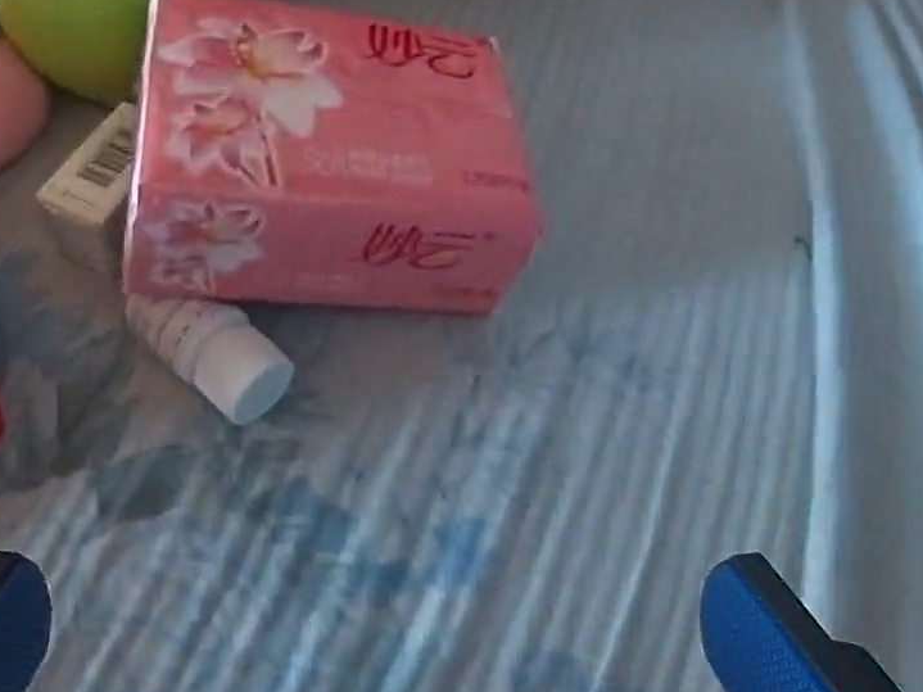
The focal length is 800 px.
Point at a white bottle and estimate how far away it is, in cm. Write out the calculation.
Position in the image: (209, 346)
Endpoints: (163, 298), (274, 405)
Apparent size = sqrt((274 - 163)^2 + (405 - 298)^2) = 154 px
Physical size: about 4.6 cm
Distance from the camera = focal length * physical size / apparent size = 800 * 4.6 / 154 = 23.9 cm
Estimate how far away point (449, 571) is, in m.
0.212
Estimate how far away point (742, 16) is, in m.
0.350
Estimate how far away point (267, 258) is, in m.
0.218
